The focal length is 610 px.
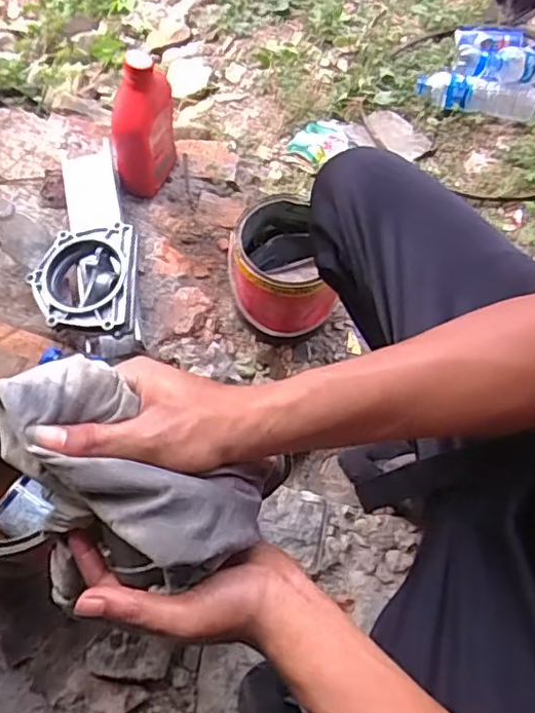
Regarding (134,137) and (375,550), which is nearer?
(375,550)

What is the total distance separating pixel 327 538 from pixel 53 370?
511 millimetres

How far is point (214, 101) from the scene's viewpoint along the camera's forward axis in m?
1.175

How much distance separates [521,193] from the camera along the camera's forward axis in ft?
3.193

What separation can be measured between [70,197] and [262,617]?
75.9 centimetres

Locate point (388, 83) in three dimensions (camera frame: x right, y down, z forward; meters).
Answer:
(0.234, -0.528, 1.119)

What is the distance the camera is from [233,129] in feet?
3.744

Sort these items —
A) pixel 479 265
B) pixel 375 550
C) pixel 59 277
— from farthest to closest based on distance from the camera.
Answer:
1. pixel 59 277
2. pixel 375 550
3. pixel 479 265

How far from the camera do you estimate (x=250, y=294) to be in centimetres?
83.1

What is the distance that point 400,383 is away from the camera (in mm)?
391

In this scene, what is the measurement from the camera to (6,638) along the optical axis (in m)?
0.750

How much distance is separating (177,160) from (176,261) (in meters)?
0.209

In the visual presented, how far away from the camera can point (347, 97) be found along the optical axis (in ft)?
3.673

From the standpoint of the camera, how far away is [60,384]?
1.199 feet

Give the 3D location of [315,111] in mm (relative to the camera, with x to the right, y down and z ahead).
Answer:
(93, -471, 1122)

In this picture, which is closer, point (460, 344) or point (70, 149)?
point (460, 344)

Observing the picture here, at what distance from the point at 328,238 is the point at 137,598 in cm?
35.9

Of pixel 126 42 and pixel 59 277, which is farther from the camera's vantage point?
pixel 126 42

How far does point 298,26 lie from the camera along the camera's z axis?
127.9 cm

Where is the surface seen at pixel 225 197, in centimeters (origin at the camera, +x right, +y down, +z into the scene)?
(-7.0, -26.9, 100.6)

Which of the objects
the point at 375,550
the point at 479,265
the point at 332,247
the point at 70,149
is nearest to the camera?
the point at 479,265

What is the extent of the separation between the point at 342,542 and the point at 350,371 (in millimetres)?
451

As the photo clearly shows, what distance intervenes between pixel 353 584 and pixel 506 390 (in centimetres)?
46.3
